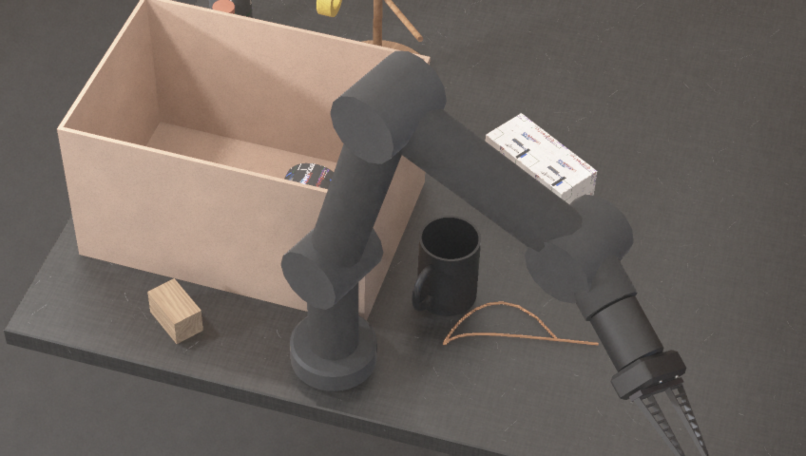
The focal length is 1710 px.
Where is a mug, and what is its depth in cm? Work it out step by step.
Position in the image: (442, 275)
Endpoints: (441, 314), (454, 215)
Size in the image = sqrt((454 - 441)^2 + (314 - 215)^2) = 100 px
Real size: about 12.3 cm
Distance from the camera = focal length * real size / size in the image = 1710 * 12.3 / 100 = 210.3 cm
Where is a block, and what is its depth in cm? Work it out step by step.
Position in the image: (175, 311)
Endpoints: (157, 288), (194, 334)
Size in the image = sqrt((194 - 157)^2 + (334 - 288)^2) = 59 px
Real size: about 7.3 cm
Distance from the camera = focal length * real size / size in the image = 1710 * 7.3 / 59 = 211.6 cm
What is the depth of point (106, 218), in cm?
210.4
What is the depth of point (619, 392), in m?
1.733
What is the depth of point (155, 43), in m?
2.230
